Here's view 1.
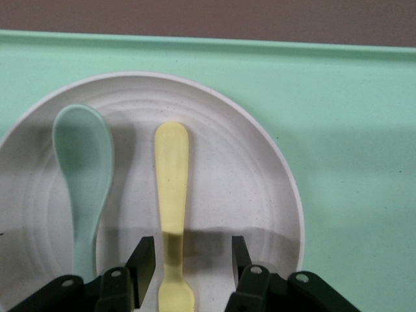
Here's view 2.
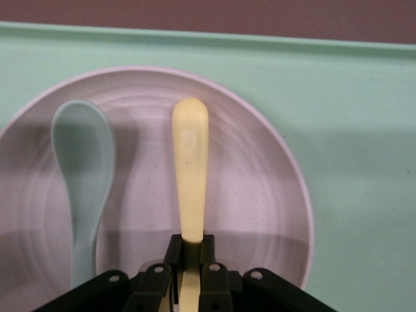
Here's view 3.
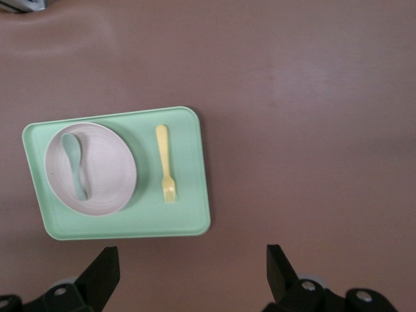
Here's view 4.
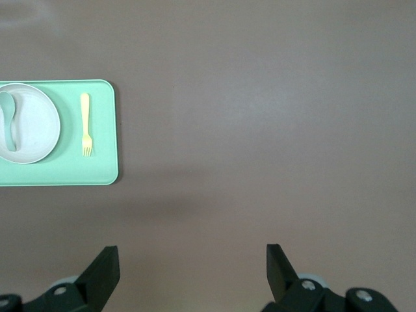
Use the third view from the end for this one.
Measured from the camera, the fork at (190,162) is 13.7cm away.
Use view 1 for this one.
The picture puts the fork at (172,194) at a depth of 16.1cm.
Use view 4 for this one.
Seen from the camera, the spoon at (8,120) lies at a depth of 62.4cm.
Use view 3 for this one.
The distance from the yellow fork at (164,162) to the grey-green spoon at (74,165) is 19.1cm.
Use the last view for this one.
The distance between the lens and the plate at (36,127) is 63.4cm.
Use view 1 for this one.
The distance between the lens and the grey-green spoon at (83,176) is 15.8cm.
